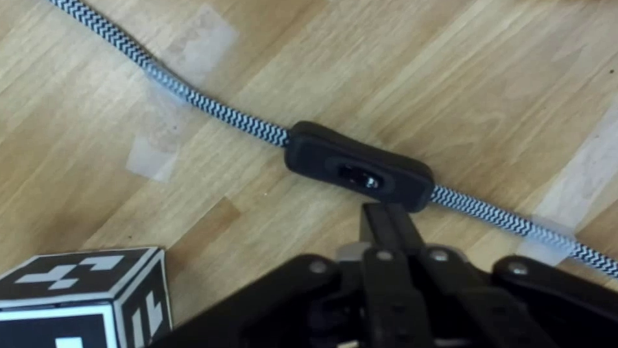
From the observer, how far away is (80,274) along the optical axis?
163 millimetres

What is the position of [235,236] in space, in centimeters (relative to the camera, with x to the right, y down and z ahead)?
(-3.1, 2.6, 19.7)

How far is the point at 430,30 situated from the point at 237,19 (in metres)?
0.08

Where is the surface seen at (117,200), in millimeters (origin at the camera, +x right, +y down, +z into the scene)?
(-78, 11, 193)

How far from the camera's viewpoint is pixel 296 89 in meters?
0.19

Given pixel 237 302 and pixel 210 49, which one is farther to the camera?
pixel 210 49

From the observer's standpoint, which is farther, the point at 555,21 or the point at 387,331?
the point at 555,21

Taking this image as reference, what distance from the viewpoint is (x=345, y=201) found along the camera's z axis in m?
0.20

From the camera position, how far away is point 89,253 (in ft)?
0.62

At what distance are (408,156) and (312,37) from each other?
2.40 inches

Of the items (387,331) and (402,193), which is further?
(402,193)

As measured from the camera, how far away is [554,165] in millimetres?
197

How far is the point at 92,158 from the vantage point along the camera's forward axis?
19.1cm

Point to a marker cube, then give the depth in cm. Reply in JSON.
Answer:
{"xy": [28, 332], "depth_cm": 14.0}

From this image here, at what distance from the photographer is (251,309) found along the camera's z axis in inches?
4.03

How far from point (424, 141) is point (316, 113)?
0.149 ft

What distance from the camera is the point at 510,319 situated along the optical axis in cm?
9.4

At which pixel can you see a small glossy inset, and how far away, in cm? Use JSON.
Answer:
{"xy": [362, 176], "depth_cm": 18.1}

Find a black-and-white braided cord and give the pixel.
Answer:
(231, 117)

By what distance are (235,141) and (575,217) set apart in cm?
14.4
